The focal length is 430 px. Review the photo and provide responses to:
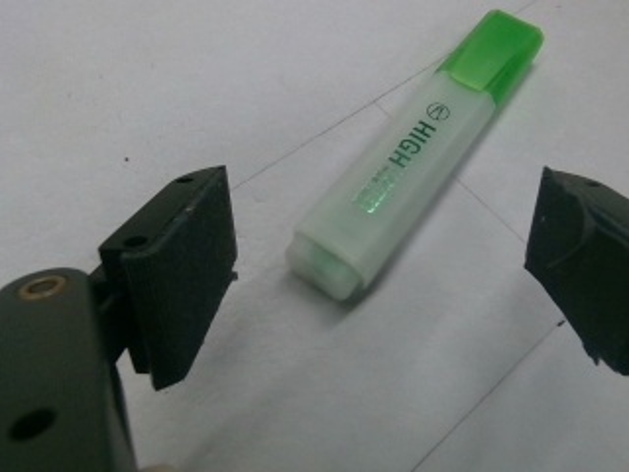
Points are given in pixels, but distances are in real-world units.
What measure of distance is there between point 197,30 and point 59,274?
0.416 feet

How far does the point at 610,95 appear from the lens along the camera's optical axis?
145mm

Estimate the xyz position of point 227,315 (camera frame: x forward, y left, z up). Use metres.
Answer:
(0.120, 0.024, -0.022)

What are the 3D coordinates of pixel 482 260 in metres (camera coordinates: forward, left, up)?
(0.122, -0.050, -0.007)

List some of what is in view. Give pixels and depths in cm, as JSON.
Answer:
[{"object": "green highlighter", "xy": [415, 150], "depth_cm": 12.2}]

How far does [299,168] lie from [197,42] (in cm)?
7.1

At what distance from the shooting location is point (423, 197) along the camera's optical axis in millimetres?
121

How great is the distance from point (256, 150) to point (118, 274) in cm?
7.8

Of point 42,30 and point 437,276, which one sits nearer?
point 437,276

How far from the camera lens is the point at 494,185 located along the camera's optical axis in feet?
0.433

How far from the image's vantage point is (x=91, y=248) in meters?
0.131

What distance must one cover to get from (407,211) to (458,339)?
0.038 m

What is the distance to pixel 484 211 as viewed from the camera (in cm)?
12.8

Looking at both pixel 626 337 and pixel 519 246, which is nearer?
pixel 626 337

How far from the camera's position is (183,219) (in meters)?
0.082

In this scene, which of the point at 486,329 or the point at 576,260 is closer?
the point at 576,260

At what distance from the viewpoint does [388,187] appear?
117 mm

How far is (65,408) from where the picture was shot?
2.06 inches
